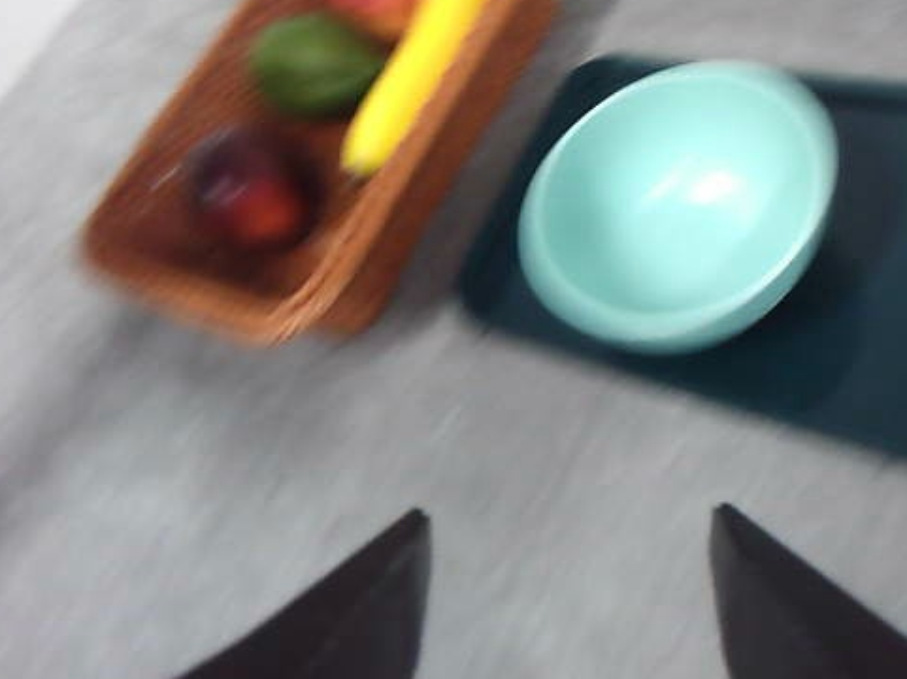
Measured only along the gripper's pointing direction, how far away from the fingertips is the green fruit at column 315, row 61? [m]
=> 0.379 m
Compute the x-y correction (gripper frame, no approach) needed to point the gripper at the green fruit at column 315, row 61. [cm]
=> Left by 13.5 cm, up by 4.1 cm
